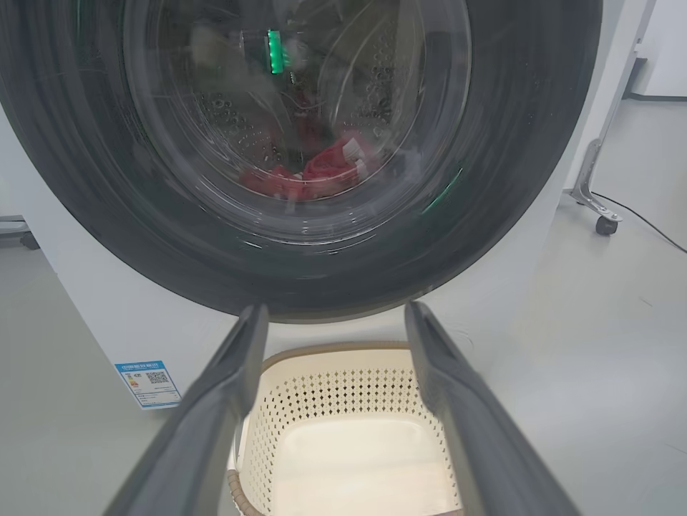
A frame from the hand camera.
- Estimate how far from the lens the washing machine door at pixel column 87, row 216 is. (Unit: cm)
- About 30.2 cm.
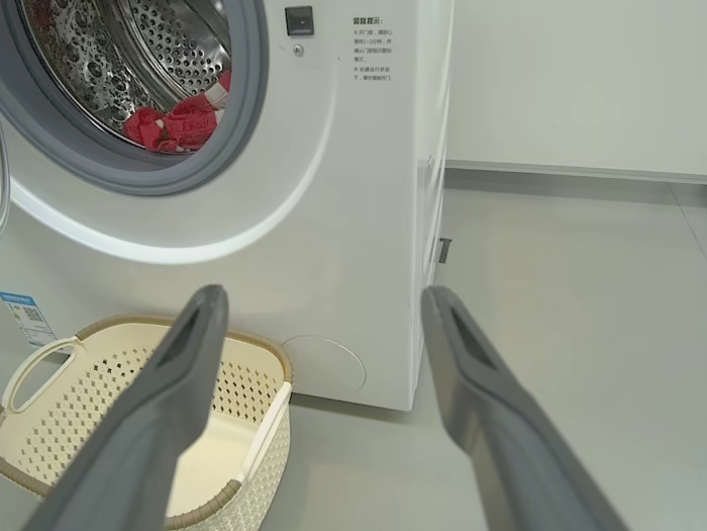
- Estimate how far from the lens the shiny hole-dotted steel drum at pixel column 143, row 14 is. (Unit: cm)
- About 80.9 cm.
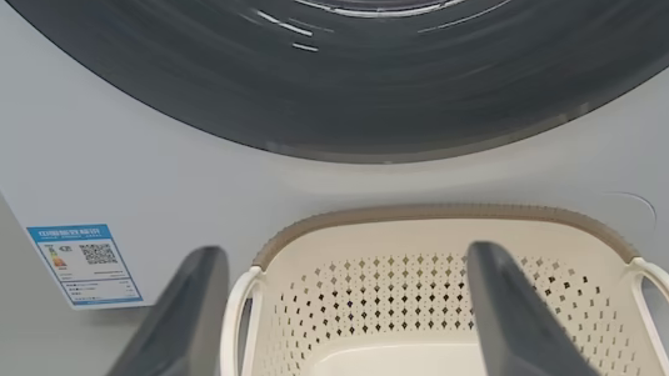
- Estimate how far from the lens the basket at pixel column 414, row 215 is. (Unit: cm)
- About 47.5 cm.
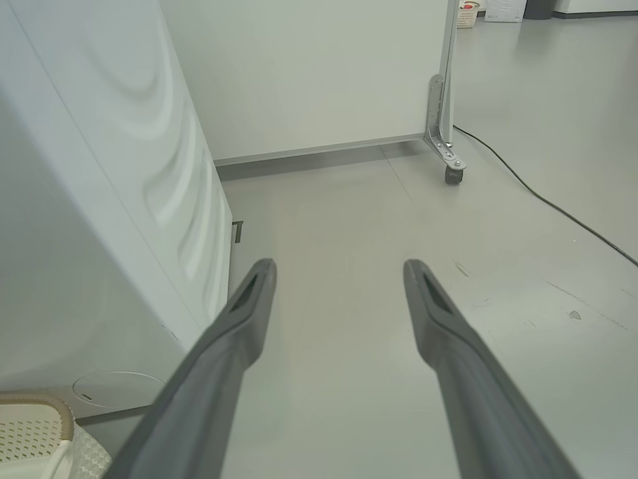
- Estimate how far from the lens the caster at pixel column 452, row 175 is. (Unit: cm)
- About 86.8 cm.
